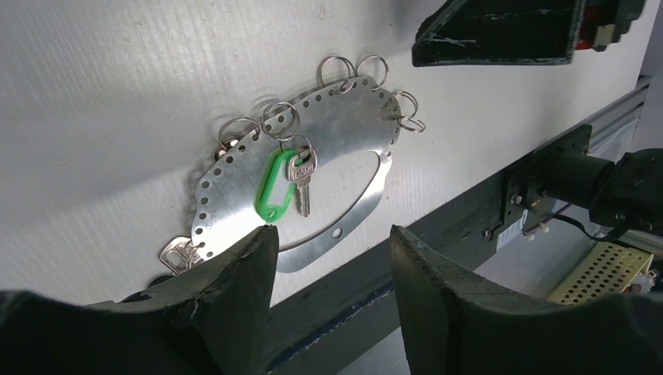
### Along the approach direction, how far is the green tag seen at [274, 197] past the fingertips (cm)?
5.8 cm or so.

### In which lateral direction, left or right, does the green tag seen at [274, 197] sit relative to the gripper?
That's left.

